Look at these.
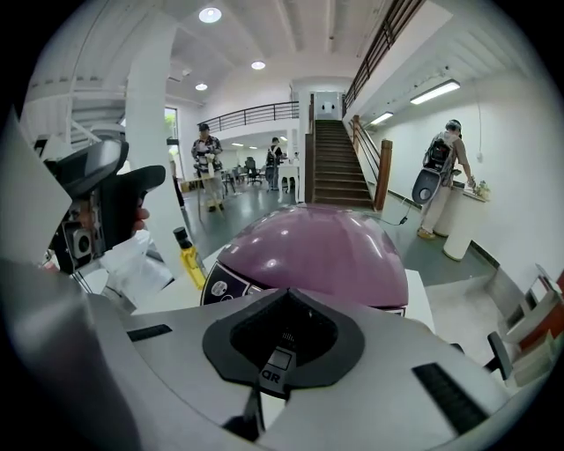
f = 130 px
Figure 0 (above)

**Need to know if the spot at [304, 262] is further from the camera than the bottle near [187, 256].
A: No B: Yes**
A

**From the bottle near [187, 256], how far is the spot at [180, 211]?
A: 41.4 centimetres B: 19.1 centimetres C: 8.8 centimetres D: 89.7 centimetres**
D

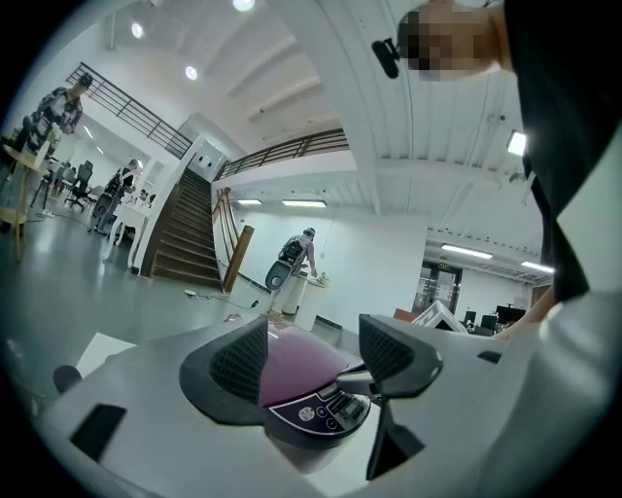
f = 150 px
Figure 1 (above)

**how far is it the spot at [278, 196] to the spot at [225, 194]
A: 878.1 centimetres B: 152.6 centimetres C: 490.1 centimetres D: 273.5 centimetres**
B

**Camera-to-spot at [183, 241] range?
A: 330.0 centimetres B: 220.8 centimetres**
B

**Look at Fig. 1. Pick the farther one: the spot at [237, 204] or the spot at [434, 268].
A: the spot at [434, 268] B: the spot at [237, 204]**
B

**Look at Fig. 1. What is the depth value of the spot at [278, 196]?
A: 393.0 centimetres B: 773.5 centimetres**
A

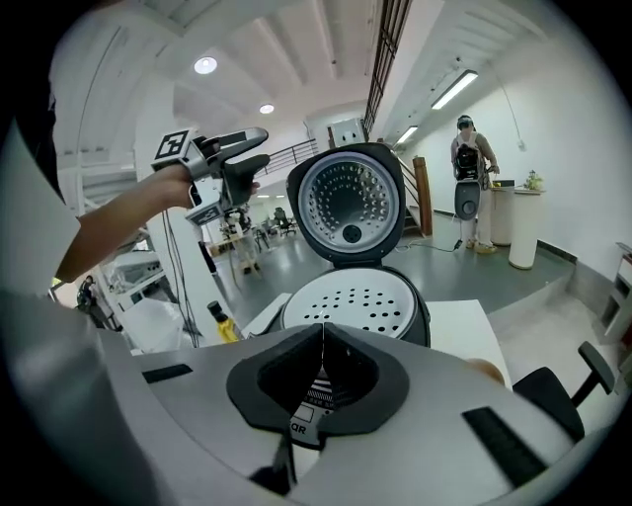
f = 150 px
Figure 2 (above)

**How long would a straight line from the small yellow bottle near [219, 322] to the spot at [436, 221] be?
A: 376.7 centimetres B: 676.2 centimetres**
A

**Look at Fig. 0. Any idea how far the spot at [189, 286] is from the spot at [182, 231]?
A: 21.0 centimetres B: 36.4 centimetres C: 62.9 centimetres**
A

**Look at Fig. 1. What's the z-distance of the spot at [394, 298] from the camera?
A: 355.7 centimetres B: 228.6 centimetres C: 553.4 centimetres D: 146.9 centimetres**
B

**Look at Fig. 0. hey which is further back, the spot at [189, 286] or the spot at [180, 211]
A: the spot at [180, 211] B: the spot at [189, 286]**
A

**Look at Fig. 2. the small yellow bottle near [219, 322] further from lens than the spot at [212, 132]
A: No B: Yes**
A

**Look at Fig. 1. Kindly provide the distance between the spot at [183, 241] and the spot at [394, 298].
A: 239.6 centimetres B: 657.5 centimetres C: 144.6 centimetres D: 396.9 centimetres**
D

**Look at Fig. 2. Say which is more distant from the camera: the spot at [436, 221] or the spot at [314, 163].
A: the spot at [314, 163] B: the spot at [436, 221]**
B

